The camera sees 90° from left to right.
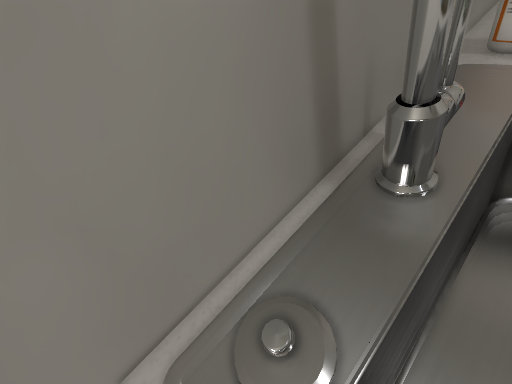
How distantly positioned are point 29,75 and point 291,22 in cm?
15.6

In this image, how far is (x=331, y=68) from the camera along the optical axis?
9.03 inches

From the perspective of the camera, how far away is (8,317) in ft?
0.408

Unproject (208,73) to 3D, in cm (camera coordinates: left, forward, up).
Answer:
(2.8, 15.1, 6.9)

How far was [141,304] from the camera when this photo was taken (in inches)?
6.94

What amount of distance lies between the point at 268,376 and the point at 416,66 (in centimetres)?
22.3

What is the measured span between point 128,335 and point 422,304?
250 millimetres

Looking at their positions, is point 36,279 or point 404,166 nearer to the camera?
point 36,279

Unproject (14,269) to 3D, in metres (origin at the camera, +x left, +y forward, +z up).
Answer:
(0.111, 0.119, -0.036)

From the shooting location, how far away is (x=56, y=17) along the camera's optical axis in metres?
0.100

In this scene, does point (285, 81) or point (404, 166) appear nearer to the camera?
point (285, 81)

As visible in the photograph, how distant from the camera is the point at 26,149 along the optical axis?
107 millimetres

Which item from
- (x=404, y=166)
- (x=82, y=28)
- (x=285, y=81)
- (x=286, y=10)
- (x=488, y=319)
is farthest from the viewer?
(x=488, y=319)

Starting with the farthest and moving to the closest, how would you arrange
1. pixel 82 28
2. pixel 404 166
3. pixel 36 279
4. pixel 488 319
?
1. pixel 488 319
2. pixel 404 166
3. pixel 36 279
4. pixel 82 28

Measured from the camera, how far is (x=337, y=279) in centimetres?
19.7

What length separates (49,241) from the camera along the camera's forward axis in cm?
12.5

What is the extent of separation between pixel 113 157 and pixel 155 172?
24mm

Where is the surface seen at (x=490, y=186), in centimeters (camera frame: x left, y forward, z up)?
(-30.7, 33.8, 0.7)

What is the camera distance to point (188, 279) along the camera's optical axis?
19.9 centimetres

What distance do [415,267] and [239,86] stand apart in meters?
0.179

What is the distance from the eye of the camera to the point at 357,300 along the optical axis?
0.598 ft

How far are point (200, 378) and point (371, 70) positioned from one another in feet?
1.051

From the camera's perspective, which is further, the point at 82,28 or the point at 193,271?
the point at 193,271
